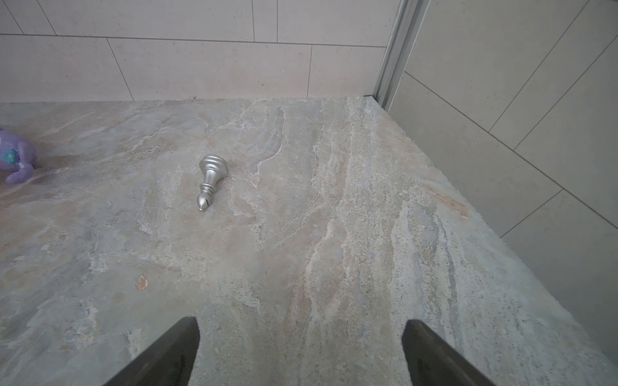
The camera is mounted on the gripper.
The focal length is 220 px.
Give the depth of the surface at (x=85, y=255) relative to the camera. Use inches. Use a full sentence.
Relative to the camera, the surface at (x=85, y=255) sits at a depth of 7.2 in.
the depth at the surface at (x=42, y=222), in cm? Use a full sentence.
Measured from the camera, the surface at (x=42, y=222) is 20.0 cm away.
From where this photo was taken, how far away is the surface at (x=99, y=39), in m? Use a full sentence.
The camera is separated from the surface at (x=99, y=39) by 0.305 m.
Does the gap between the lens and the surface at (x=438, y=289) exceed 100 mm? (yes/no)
yes
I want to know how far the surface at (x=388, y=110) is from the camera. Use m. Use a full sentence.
The surface at (x=388, y=110) has a depth from the camera of 0.454 m.
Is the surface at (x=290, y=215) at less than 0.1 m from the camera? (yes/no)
no
